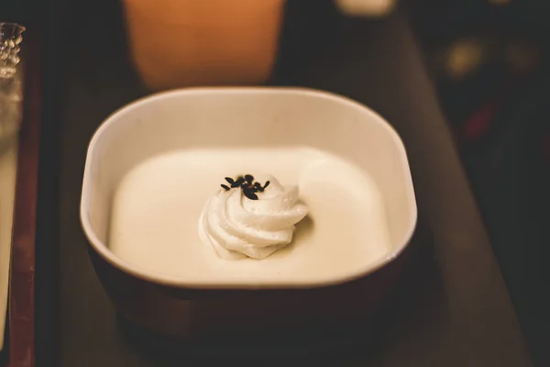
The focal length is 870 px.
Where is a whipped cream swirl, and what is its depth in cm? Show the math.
Location: (251, 221)
Endpoints: (200, 234), (306, 206)
Size in the image = √((306 - 200)² + (234 - 206)²) = 110 px
Physical size ≈ 3.4 cm
Distance = focal length · physical size / size in the image = 870 · 3.4 / 110 = 26.9 cm
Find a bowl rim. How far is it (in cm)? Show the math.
Location: (206, 284)
Endpoints: (82, 196), (412, 188)
Size in the image = √((412 - 82)² + (196 - 188)²) = 330 px
Physical size ≈ 8.9 cm
Distance = focal length · physical size / size in the image = 870 · 8.9 / 330 = 23.5 cm
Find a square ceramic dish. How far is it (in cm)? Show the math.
Location: (226, 129)
Endpoints: (81, 217), (411, 187)
Size in the image = √((411 - 81)² + (217 - 187)²) = 331 px
Physical size ≈ 10.7 cm
Distance = focal length · physical size / size in the image = 870 · 10.7 / 331 = 28.1 cm
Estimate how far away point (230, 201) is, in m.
0.268
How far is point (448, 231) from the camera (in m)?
0.289
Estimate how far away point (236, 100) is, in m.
0.296
